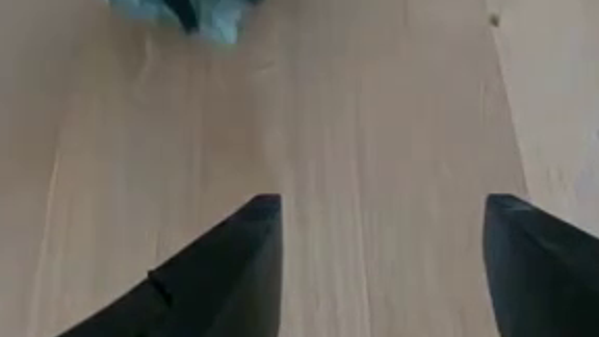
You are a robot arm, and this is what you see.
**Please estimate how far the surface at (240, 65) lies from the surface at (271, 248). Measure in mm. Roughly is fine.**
135 millimetres

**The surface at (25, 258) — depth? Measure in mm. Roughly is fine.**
197 millimetres

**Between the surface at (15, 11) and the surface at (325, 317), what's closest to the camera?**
The surface at (325, 317)

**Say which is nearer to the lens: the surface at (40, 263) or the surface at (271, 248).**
The surface at (271, 248)

